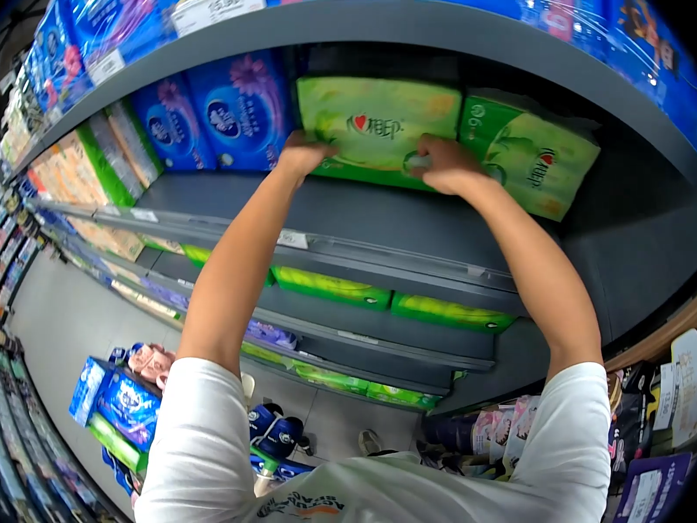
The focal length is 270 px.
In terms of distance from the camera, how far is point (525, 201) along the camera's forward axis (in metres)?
0.416

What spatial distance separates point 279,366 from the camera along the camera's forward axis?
141.1 centimetres

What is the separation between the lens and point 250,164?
0.537 metres

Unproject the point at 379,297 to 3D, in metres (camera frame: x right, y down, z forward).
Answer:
(0.078, 0.092, 0.672)

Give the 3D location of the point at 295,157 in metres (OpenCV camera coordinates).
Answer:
(-0.069, -0.138, 0.331)

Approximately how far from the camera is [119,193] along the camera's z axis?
18.57 inches

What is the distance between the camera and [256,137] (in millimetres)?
472

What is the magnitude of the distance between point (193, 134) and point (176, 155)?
0.120 meters

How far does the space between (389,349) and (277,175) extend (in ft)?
1.667

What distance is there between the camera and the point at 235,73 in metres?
0.356

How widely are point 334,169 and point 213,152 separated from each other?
300mm

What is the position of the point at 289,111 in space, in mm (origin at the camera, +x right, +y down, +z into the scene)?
(-104, -275, 424)

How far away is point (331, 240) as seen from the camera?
39.8 cm

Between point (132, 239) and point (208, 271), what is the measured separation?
967mm

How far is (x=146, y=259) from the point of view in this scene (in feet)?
2.949

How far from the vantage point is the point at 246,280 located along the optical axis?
258 mm

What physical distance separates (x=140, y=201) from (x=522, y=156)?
871 mm
